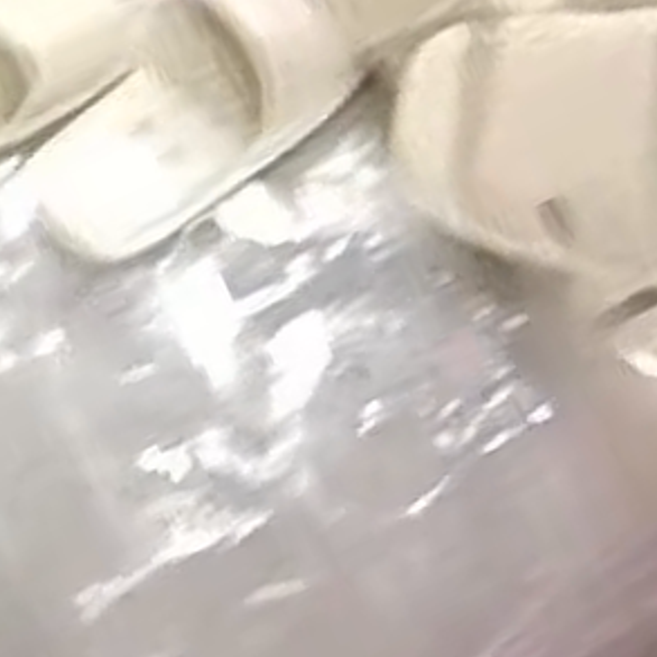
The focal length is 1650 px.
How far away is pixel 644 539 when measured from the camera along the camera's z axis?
0.76m

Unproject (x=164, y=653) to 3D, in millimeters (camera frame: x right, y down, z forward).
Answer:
(-71, 141, 719)

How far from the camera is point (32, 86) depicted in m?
0.83

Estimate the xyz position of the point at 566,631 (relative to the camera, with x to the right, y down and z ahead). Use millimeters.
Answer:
(109, 139, 752)

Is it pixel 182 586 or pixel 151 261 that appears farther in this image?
pixel 151 261

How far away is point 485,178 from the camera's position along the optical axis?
77.6 cm

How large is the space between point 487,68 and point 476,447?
7.02 inches

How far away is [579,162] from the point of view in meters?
0.77

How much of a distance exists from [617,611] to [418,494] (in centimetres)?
10.6

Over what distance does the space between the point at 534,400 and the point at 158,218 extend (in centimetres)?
20.5

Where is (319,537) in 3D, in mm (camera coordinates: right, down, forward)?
(-4, 95, 751)

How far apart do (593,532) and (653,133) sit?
18.7cm

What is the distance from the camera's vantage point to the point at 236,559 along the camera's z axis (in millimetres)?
742

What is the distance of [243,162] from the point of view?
0.82 m

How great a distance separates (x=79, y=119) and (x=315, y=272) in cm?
13.8

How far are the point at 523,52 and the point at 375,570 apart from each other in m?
0.25

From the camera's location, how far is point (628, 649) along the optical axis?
75.0cm

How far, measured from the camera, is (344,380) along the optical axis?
2.507ft

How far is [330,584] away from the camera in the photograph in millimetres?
747
